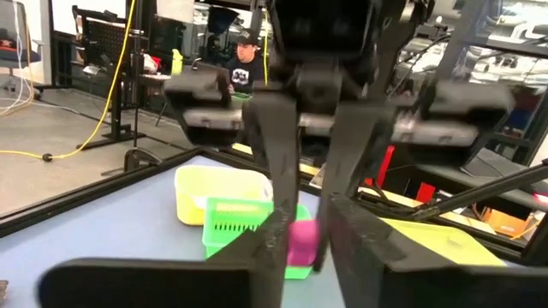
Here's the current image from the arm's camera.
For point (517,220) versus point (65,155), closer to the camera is point (517,220).
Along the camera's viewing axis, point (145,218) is 41 cm out.
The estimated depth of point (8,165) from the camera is 199 cm.
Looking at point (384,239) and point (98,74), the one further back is point (98,74).
